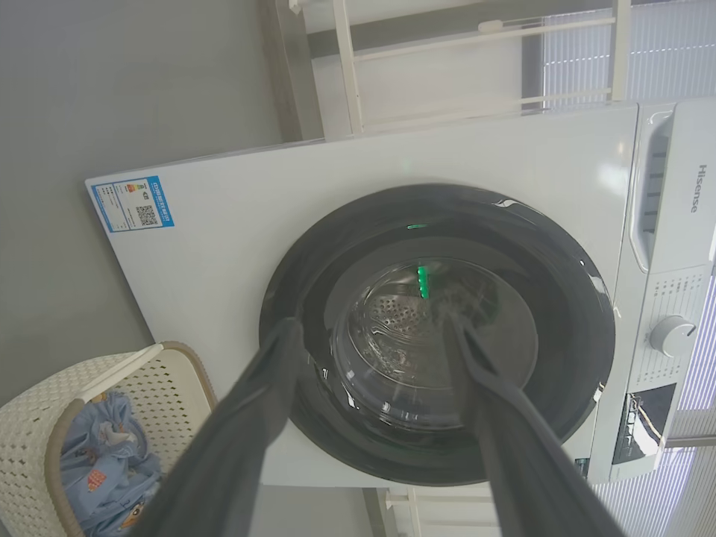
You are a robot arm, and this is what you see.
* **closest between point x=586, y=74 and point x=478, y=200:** Point x=478, y=200.
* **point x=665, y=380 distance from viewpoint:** 47.7 cm.
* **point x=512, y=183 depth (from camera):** 39.6 cm.
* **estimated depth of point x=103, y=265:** 53.0 cm.
